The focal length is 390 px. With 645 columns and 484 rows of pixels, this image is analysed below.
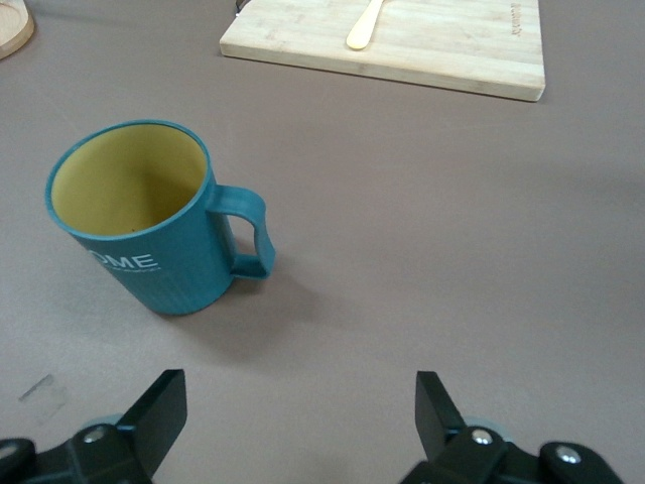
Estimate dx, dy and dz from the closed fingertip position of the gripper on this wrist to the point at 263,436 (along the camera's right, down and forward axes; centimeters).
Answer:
(-2.5, 4.5, 5.6)

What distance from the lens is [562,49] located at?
426 millimetres

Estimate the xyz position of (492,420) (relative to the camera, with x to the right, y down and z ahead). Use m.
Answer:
(0.096, 0.101, 0.223)

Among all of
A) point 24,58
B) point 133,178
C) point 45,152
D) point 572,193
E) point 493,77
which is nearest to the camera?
point 133,178

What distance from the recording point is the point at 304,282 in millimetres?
273

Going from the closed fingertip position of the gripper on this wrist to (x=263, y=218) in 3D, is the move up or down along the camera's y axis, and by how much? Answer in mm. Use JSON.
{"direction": "up", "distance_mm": 78}

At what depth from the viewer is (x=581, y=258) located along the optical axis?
0.926ft

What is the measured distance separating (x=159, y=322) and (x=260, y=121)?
204mm

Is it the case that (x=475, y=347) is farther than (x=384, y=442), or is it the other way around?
(x=475, y=347)

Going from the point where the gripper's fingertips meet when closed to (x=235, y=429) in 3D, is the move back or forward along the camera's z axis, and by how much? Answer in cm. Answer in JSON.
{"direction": "forward", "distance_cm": 5.8}

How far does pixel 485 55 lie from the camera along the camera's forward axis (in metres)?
0.391

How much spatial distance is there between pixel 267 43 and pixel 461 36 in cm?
20.4

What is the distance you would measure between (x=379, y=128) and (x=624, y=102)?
0.244 meters

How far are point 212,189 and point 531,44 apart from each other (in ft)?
1.250

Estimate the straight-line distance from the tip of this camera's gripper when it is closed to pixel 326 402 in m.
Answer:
0.073

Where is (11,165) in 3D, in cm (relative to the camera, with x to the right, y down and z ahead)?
(-27.3, -7.0, 33.7)

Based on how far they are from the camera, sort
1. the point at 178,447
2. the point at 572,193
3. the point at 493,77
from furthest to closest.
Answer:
the point at 493,77, the point at 572,193, the point at 178,447

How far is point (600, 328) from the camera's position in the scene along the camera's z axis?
25.4 cm

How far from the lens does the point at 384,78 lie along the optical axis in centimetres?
39.7

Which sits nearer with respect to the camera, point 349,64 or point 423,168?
point 423,168

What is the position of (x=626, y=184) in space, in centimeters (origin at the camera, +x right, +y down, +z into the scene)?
(24.9, -5.2, 32.1)

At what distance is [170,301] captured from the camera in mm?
240

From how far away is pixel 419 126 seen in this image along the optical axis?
0.359 metres

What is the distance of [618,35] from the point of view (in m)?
0.438

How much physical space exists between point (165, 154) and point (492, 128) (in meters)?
0.283

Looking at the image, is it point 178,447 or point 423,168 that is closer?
point 178,447

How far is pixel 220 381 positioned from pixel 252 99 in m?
0.269
